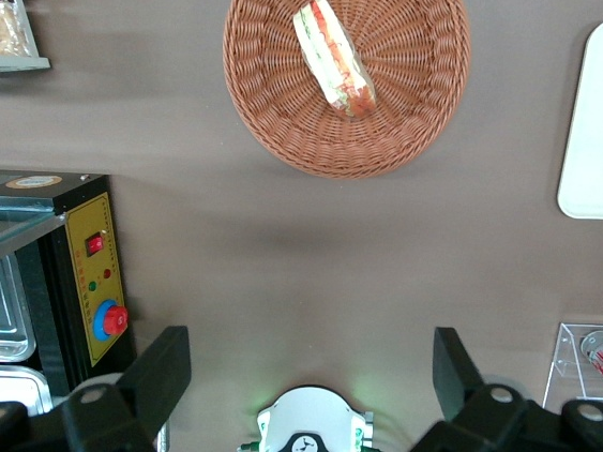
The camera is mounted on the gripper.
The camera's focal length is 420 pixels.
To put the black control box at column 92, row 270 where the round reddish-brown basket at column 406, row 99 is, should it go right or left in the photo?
right
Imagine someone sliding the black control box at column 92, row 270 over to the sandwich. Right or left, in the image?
right
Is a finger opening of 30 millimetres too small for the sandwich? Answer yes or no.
yes
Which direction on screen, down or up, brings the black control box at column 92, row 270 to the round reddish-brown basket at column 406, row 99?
up
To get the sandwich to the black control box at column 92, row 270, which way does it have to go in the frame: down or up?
down
